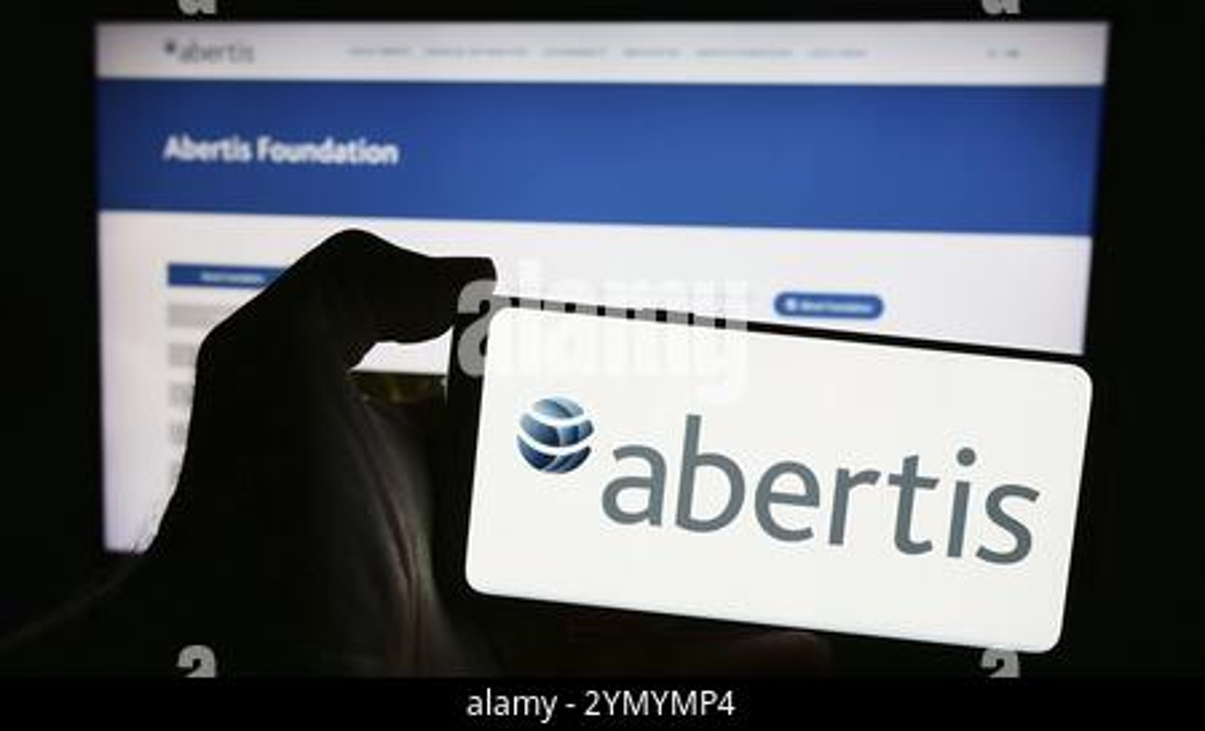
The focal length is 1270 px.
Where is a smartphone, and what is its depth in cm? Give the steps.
Position in the image: (767, 475)
Edge pixels: (461, 437), (1072, 507)
Apparent span = √((1072 - 461)² + (507 - 437)²) = 615 px
Real span ≈ 15.0 cm
Distance from the camera = focal length · real span / apparent span = 1270 · 15.0 / 615 = 31.0 cm
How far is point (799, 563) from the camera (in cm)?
31.3
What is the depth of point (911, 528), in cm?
31.1
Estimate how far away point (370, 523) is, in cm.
32.0
